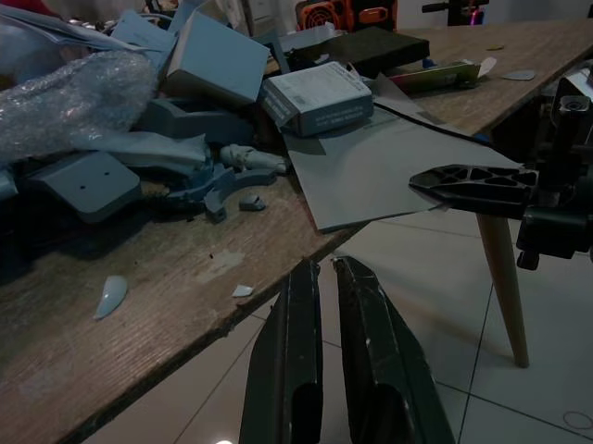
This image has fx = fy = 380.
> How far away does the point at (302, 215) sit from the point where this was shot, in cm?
About 24.8 centimetres
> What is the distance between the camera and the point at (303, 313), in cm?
About 8.0 centimetres
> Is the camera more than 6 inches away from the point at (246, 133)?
Yes
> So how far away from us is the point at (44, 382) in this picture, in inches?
About 6.5 inches
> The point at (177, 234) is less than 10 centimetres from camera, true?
No
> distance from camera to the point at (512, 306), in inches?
About 28.8 inches
